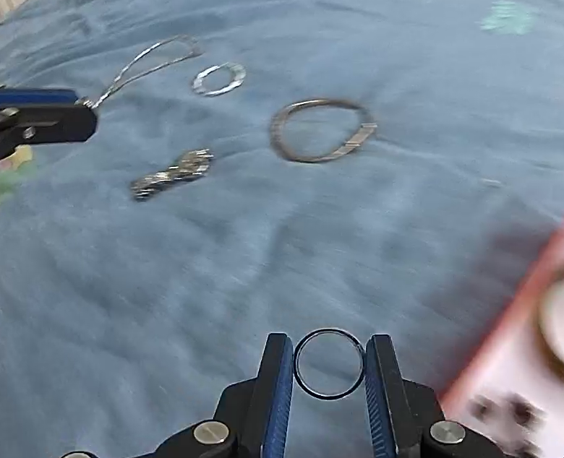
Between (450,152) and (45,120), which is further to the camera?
(450,152)

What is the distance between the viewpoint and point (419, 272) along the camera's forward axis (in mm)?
226

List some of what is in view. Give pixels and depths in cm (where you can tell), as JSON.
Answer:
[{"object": "metal-link watch", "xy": [175, 174], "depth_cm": 30.3}, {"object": "plain dark ring", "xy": [330, 363]}]

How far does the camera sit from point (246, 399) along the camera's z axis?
0.09 meters

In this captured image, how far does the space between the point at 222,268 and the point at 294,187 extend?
0.07 meters

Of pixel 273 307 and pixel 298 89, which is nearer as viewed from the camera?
pixel 273 307

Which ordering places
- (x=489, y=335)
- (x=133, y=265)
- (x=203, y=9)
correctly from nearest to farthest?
(x=489, y=335), (x=133, y=265), (x=203, y=9)

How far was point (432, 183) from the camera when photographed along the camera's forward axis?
0.26 m

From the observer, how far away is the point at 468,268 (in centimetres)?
22.3

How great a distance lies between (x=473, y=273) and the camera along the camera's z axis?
0.22m

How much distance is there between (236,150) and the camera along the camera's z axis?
30.5 cm

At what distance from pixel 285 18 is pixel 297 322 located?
30.9 centimetres

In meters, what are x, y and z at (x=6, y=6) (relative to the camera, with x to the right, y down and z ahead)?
(-0.780, -0.608, 0.953)

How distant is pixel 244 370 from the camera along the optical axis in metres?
0.21

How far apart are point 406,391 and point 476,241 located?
0.542 feet

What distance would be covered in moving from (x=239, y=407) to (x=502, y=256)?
190 millimetres

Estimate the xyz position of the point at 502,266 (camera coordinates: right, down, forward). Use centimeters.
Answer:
(11.9, 2.0, 22.0)

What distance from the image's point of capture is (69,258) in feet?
0.91
